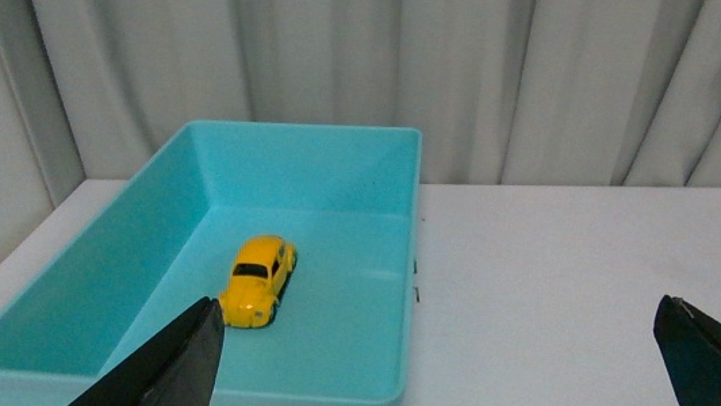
Compute the lateral displacement of the yellow beetle toy at (259, 279) from the center of the fingertips.
left by 0.10 metres
Along the line the hand is pointing, how far ahead of the fingertips does the yellow beetle toy at (259, 279) lie?
approximately 0.25 metres
